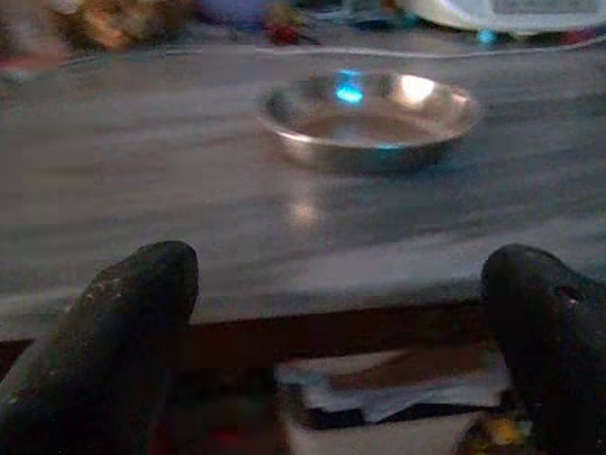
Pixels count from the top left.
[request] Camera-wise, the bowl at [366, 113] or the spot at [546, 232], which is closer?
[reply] The spot at [546, 232]
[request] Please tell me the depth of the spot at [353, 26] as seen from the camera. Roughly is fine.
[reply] 62 centimeters
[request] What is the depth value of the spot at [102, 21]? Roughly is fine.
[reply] 51 centimeters
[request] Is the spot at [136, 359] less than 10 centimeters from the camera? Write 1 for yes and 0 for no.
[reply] 1
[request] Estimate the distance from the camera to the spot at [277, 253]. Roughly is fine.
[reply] 20 centimeters
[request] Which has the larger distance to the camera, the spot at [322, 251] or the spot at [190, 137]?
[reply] The spot at [190, 137]
